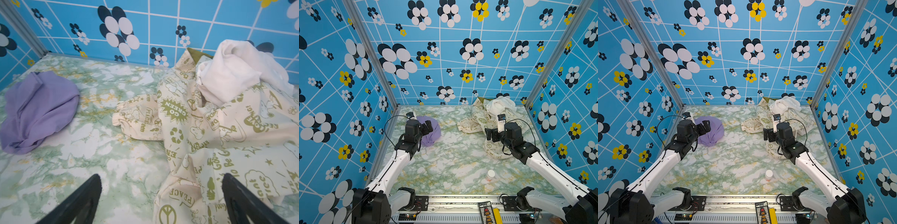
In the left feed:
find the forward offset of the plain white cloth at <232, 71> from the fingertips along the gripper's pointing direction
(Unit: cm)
20.3 cm

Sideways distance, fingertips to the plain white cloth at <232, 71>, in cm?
15.3 cm right

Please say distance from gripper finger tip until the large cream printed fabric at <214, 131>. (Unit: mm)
188 mm

